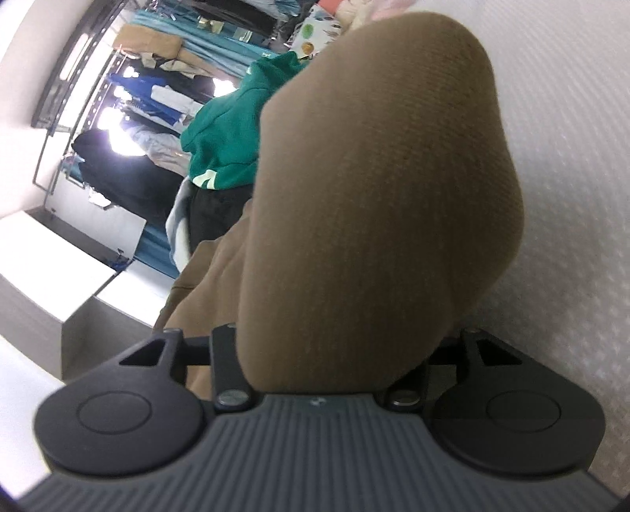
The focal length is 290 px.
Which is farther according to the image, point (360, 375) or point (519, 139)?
point (519, 139)

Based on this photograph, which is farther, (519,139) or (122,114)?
(122,114)

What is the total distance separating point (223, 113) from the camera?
352mm

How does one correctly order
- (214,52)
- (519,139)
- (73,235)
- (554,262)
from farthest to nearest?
(73,235)
(214,52)
(519,139)
(554,262)

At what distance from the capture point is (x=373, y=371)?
61mm

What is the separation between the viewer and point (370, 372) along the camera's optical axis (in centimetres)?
6.1

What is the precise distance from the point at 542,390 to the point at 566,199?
0.343ft

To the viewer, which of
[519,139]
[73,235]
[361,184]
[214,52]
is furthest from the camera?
[73,235]

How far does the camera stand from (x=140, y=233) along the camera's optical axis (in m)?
2.088

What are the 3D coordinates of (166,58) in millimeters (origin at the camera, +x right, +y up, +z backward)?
(-759, 931, -1094)

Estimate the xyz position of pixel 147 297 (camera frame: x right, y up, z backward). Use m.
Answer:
(-1.162, -0.365, -1.723)

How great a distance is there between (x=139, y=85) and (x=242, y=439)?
151.1 cm

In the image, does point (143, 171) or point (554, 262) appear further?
point (143, 171)

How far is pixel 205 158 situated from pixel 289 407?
421mm

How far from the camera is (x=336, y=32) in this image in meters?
1.083

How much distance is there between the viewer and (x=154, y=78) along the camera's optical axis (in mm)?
1074

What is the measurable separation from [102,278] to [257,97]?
1.870 meters

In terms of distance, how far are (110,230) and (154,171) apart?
125.8 centimetres

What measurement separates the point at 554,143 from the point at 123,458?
208 mm

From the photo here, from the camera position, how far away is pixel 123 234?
204.5cm

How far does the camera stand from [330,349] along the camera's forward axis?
59mm

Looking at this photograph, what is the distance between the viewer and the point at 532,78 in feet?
0.420

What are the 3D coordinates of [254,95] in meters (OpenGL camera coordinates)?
(-0.076, 0.177, -0.312)
